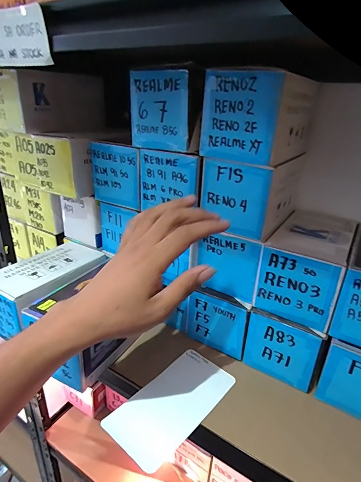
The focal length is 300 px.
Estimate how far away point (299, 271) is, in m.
0.395
